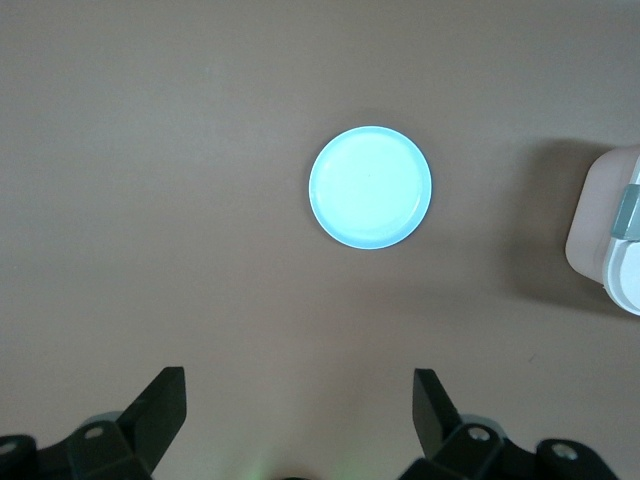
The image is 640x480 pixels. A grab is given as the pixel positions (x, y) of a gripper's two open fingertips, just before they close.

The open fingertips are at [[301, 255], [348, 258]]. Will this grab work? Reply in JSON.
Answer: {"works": false, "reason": "misses"}

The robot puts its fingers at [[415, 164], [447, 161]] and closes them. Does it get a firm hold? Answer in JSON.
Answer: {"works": false, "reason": "finger_hits_object"}

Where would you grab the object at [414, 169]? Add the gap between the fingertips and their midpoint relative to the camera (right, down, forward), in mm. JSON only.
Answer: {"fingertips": [[303, 188], [357, 188]], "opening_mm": 84, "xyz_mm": [11, -87, 606]}

